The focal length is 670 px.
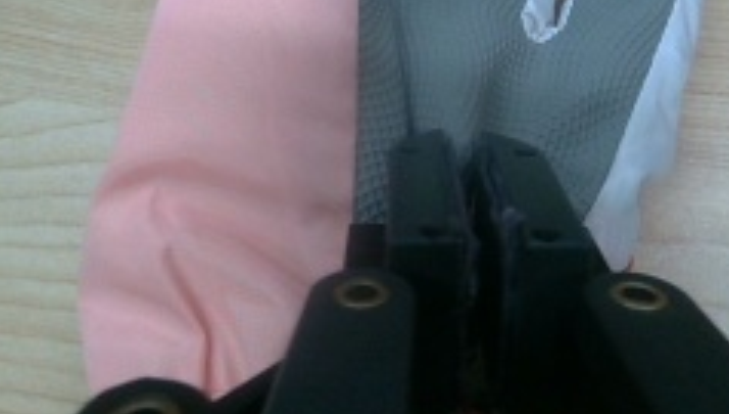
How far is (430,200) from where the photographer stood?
0.09 meters

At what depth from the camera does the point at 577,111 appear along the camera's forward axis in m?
0.11

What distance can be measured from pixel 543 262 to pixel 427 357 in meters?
0.02

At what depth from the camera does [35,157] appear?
16.3 cm

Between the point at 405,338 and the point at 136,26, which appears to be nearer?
the point at 405,338

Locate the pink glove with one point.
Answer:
[252,102]

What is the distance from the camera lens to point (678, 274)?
0.13 metres

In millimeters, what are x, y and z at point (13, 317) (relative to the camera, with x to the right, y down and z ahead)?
(-75, 23, 147)

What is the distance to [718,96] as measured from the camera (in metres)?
0.14

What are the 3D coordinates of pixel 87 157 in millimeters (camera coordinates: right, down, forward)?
(-66, -12, 161)

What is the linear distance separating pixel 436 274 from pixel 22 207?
4.69 inches

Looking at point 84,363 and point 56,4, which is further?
point 56,4

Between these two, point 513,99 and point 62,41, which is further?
point 62,41

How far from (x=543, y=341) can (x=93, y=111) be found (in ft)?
0.43

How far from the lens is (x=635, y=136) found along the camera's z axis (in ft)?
0.34

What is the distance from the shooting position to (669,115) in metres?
0.11

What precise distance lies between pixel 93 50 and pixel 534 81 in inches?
4.66

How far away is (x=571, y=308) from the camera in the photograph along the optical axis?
0.246 ft
